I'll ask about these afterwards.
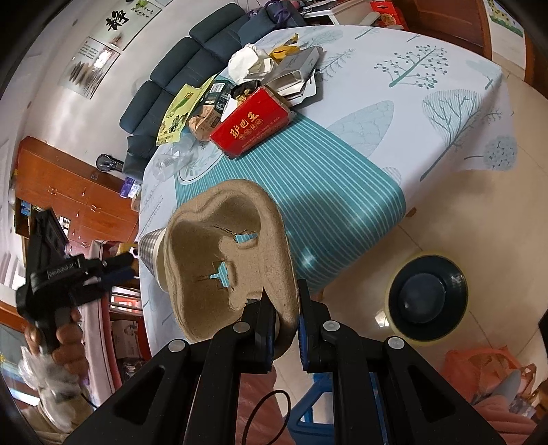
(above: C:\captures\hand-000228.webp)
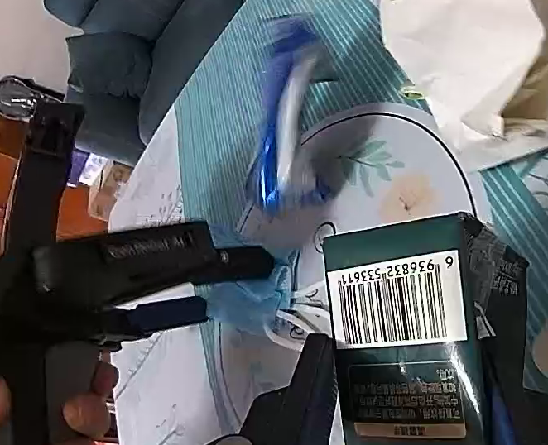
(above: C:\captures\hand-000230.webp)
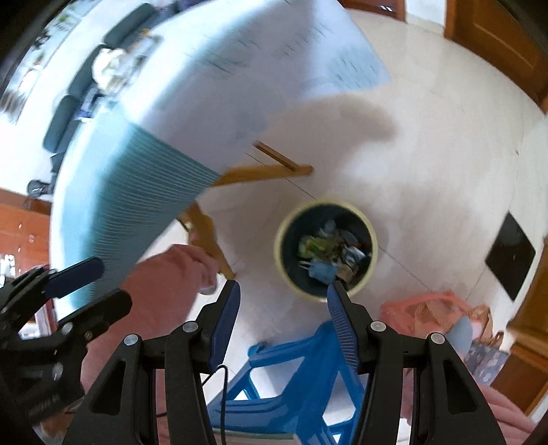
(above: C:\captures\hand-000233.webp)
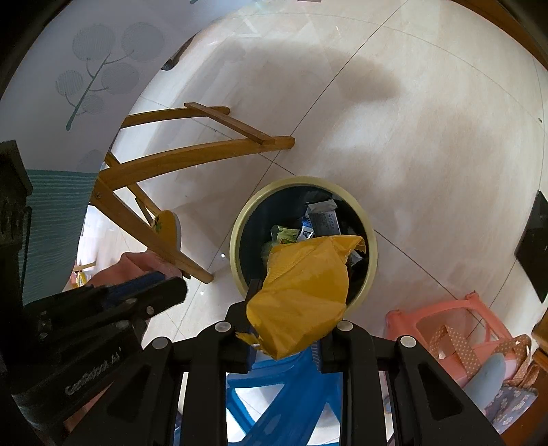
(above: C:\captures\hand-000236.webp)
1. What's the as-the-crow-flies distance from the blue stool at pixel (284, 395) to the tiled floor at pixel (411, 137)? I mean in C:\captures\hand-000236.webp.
72.7 cm
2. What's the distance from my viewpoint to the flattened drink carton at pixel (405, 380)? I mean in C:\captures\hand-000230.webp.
9.2 cm
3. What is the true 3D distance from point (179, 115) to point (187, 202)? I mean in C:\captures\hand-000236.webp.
35.5 cm
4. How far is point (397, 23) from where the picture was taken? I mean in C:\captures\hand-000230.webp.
17.3 cm
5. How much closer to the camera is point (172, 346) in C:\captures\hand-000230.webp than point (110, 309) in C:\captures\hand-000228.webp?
84.0 cm
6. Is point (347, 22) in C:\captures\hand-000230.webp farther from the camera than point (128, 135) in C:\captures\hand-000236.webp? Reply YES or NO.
NO
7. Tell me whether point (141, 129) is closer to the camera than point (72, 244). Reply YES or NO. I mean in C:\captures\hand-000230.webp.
NO
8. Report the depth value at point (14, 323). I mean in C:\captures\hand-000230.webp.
18.7 cm
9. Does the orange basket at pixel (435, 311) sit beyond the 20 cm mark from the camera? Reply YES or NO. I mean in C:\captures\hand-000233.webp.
YES
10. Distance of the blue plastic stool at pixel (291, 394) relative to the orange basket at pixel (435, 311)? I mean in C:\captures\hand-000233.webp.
36.4 cm
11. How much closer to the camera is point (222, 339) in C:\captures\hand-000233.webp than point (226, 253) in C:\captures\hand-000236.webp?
62.6 cm
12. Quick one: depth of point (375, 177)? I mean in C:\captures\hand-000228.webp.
15.2 cm
